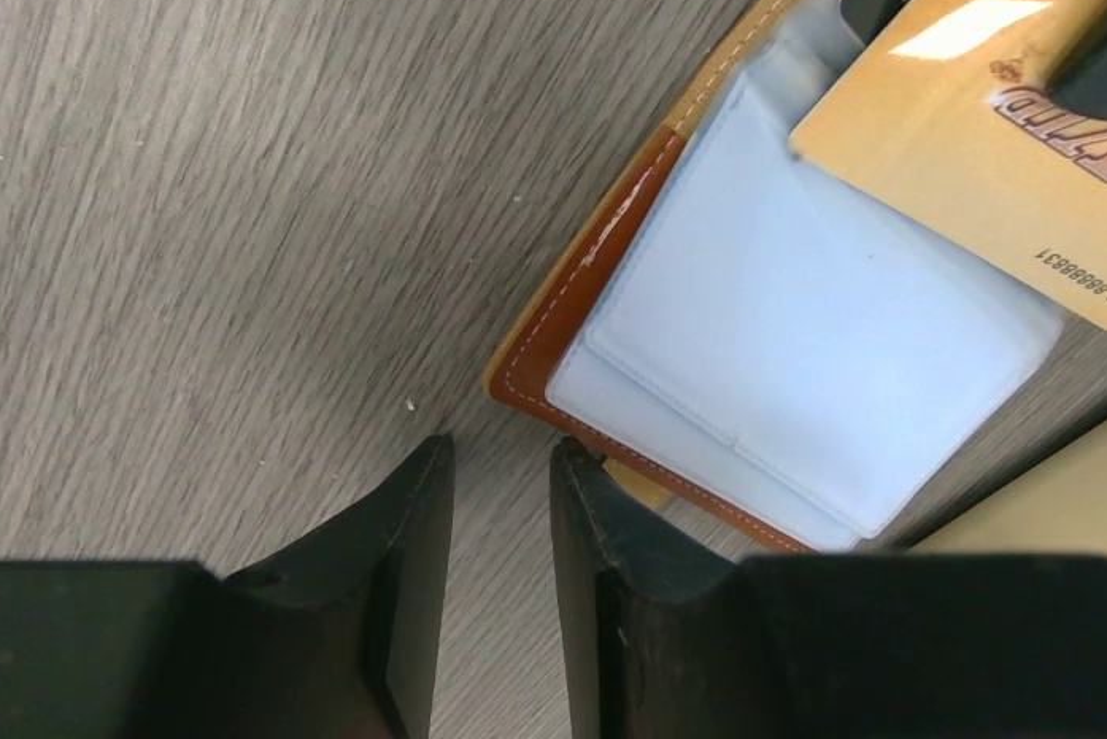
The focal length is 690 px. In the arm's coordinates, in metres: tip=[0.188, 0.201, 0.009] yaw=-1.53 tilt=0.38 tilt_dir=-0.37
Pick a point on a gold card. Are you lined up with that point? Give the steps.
Gold card: pixel (1055, 189)
Spot straight below the gripper: (495, 442)
Error right in the picture: about 0.090 m
Error up in the picture: about 0.059 m
Picture right, in the arm's axes = (cos(yaw), sin(yaw)) = (cos(-1.53), sin(-1.53)) = (0.041, -0.999)
Picture up, in the arm's axes = (-sin(yaw), cos(yaw)) = (0.999, 0.041)
Move = error right * picture right + error up * picture up = 0.090 * (0.041, -0.999) + 0.059 * (0.999, 0.041) = (0.063, -0.087) m
Target = tip + move = (0.188, 0.201) + (0.063, -0.087) = (0.251, 0.114) m
Length of the move = sqrt(0.063^2 + (-0.087)^2) = 0.107 m
Lined up (within 0.02 m)? 0.107 >= 0.02, so no
